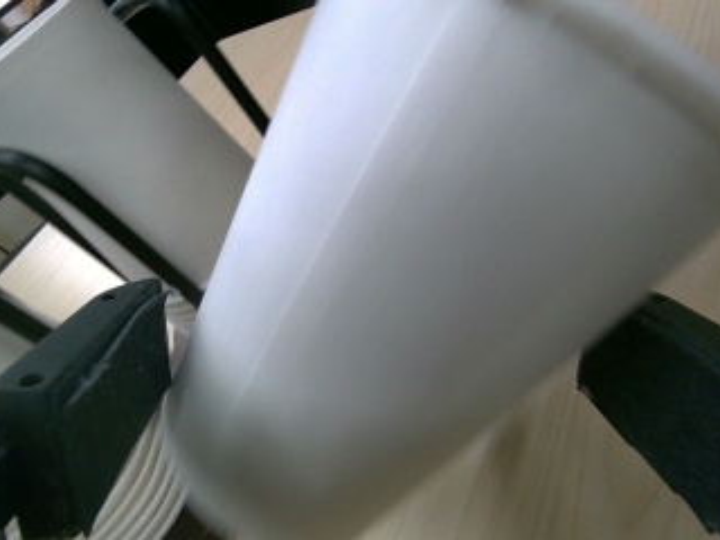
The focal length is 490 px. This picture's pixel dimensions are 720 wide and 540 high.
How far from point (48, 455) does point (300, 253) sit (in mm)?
45

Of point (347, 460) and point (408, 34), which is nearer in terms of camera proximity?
point (408, 34)

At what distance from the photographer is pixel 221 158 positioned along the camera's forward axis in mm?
170

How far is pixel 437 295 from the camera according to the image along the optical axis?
2.96 inches

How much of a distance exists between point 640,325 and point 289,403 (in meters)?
0.061

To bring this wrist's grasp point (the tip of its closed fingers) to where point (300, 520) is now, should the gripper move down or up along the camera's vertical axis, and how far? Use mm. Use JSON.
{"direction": "down", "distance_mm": 47}

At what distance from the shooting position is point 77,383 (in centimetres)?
6.4

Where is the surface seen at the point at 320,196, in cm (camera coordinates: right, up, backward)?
(-0.6, 1.1, -7.6)

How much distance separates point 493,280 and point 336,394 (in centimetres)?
3.4

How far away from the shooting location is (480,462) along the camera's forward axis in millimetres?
151

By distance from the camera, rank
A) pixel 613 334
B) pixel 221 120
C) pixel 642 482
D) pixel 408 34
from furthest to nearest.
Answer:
pixel 221 120 > pixel 642 482 > pixel 613 334 > pixel 408 34

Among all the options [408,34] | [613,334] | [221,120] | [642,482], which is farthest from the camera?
[221,120]

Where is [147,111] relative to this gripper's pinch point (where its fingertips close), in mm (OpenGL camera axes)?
(-67, 57, -33)

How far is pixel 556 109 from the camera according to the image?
0.206 feet

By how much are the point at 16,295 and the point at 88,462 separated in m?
0.419

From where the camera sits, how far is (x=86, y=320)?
7.6 centimetres

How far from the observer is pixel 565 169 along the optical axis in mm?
66

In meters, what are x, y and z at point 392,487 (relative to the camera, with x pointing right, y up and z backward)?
(0.007, -0.045, -0.103)

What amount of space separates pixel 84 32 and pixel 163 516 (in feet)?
0.517

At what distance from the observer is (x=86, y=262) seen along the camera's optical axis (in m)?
0.371

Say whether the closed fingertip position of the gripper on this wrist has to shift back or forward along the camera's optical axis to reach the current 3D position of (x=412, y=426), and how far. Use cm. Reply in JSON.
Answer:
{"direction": "back", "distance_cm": 2.4}

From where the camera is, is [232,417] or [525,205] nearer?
[525,205]

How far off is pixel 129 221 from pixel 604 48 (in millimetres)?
143

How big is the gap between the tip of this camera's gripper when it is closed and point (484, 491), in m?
0.075

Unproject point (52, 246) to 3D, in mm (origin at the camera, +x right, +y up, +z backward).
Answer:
(-283, 22, -429)

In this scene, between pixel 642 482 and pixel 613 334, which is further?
pixel 642 482

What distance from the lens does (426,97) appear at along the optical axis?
0.065 m
